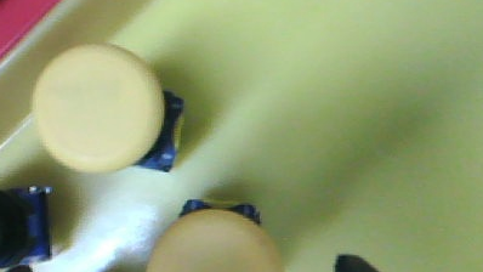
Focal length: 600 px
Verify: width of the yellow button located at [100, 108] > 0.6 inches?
yes
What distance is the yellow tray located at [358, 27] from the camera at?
Around 9.5 inches.
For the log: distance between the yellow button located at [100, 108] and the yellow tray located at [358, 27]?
4.8 inches
